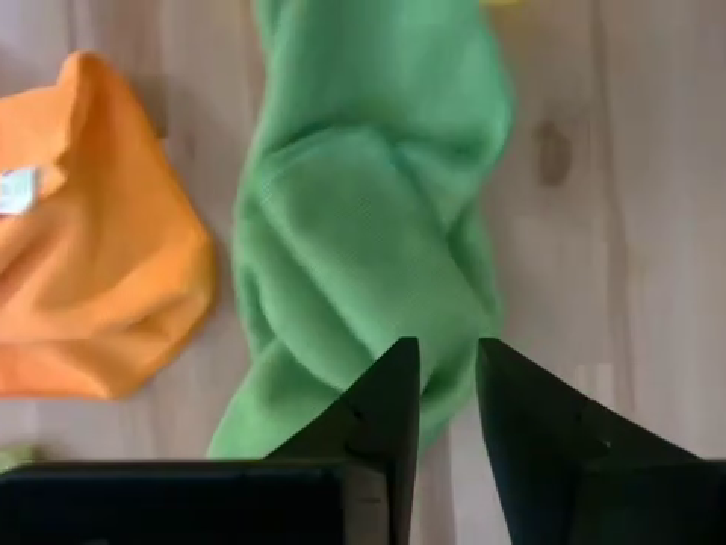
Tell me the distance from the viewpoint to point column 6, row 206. That's 23.4 cm.
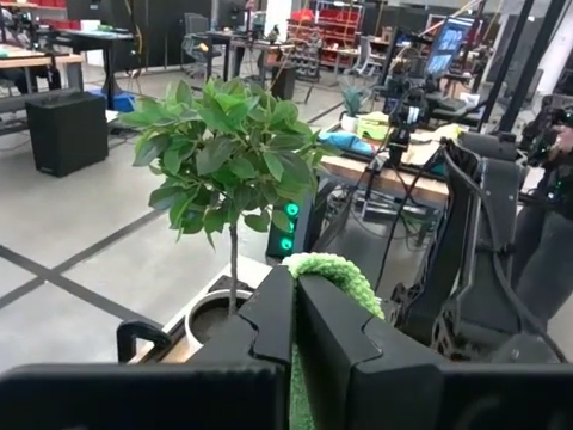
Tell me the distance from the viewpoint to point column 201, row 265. That's 232.3 cm.
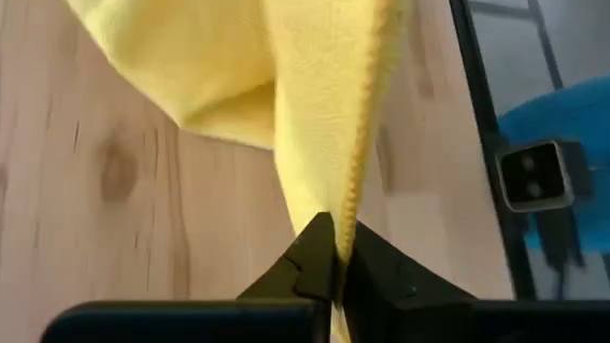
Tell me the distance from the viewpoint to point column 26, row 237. That's 15.9 cm.
